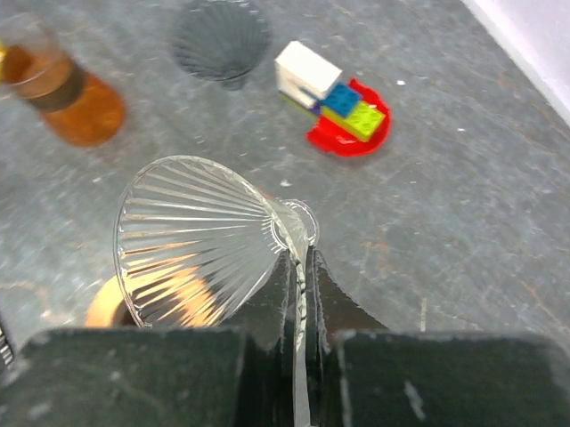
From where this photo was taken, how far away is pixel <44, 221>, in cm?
46.8 cm or so.
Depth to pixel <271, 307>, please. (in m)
0.091 m, roughly.
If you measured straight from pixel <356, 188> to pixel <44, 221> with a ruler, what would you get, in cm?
Around 37.3 cm, point to point.
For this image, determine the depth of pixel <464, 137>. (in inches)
It's about 18.6 in away.
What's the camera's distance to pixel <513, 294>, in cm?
About 42.7 cm from the camera.
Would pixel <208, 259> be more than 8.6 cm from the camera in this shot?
Yes
